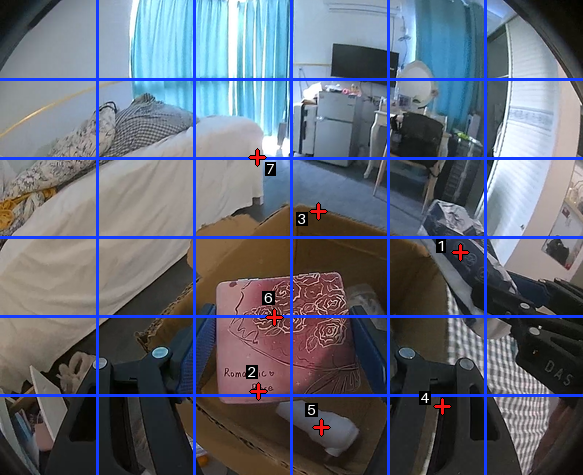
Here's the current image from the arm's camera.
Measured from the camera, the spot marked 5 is eighteen centimetres away.
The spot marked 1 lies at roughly thirteen centimetres from the camera.
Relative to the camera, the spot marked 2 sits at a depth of nine centimetres.
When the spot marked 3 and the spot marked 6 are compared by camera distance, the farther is the spot marked 3.
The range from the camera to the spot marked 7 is one hundred twenty-seven centimetres.
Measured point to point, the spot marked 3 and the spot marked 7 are one hundred ten centimetres apart.
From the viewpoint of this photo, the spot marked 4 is five centimetres away.
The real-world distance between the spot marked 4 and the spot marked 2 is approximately eight centimetres.
